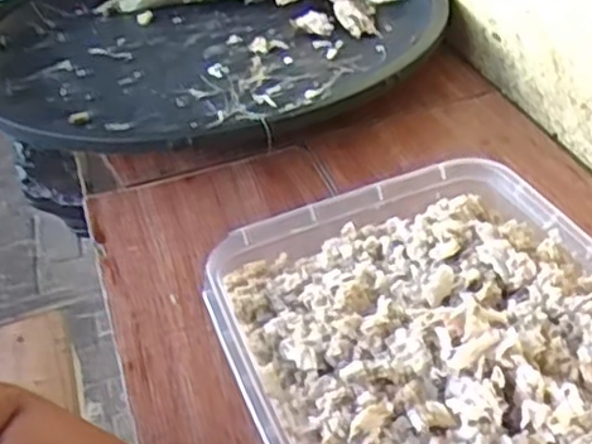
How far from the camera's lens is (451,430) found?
0.281 metres

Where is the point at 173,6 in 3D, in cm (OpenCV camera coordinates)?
(-10.4, -18.4, 73.7)

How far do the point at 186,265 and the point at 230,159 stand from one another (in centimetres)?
10.0

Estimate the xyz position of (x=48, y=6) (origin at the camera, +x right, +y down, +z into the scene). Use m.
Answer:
(-0.209, -0.182, 0.737)

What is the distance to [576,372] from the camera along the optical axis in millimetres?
297

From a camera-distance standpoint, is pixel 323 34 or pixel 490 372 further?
pixel 323 34

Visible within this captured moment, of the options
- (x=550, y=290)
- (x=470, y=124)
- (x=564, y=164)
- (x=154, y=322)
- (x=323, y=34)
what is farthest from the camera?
(x=323, y=34)

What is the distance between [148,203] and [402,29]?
273 millimetres

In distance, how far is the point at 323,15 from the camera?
2.215 ft

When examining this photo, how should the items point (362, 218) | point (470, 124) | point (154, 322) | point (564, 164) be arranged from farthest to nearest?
1. point (470, 124)
2. point (564, 164)
3. point (154, 322)
4. point (362, 218)

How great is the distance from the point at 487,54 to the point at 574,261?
0.310 metres

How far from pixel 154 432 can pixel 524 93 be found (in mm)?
358

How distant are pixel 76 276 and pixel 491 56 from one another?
1262mm

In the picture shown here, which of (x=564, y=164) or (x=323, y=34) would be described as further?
(x=323, y=34)

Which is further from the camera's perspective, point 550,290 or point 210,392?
point 210,392

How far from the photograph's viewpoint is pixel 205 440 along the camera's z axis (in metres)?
0.391

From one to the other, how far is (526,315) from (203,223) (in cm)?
26.5

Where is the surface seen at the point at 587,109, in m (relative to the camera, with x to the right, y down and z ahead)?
(0.184, -0.071, 0.516)

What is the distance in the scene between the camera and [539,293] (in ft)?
1.074

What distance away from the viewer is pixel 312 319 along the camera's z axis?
33.6cm

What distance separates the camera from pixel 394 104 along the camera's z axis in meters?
0.570

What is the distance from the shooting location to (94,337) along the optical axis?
1628 mm

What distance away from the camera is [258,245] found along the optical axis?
0.387 meters
